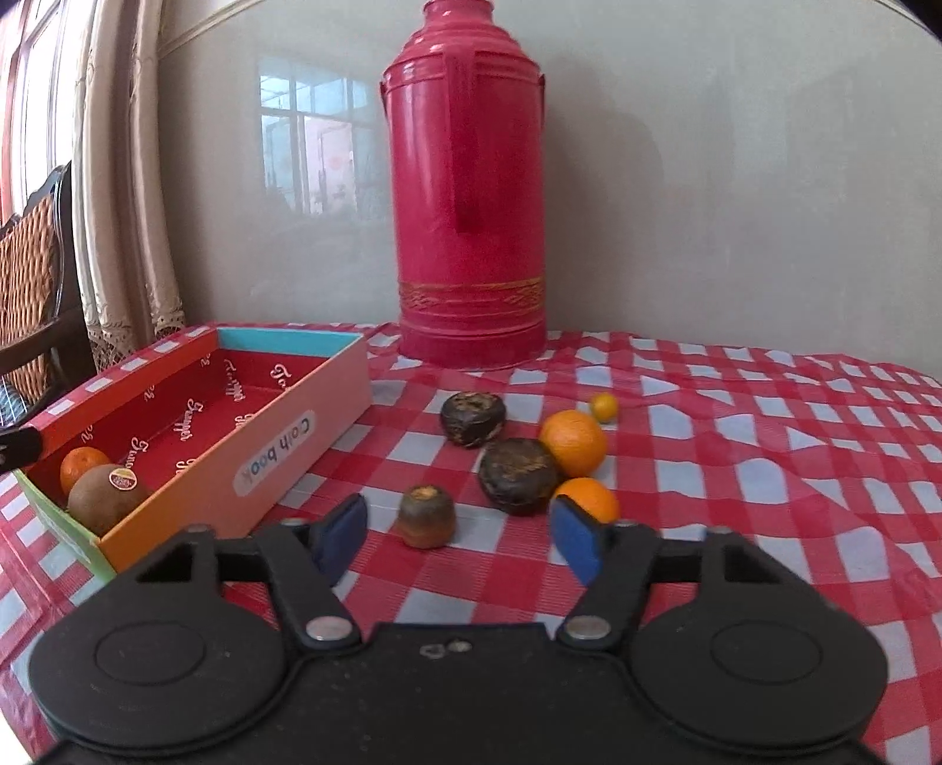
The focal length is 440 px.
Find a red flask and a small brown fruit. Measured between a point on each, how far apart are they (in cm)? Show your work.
Red flask: at (471, 195), depth ≈ 31.1 cm
Small brown fruit: at (425, 516), depth ≈ 19.8 cm
Offset in the image plane ≈ 21.3 cm
Depth offset = 31.1 − 19.8 = 11.3 cm
Distance = √(offset in the image plane² + depth offset²) = √(21.3² + 11.3²) = 24.1 cm
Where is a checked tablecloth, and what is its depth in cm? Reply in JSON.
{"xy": [766, 471], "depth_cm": 22.3}
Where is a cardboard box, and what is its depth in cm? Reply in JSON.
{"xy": [283, 453], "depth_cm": 23.6}
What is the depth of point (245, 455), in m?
0.205
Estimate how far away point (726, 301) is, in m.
0.431
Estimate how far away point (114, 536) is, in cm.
12.7
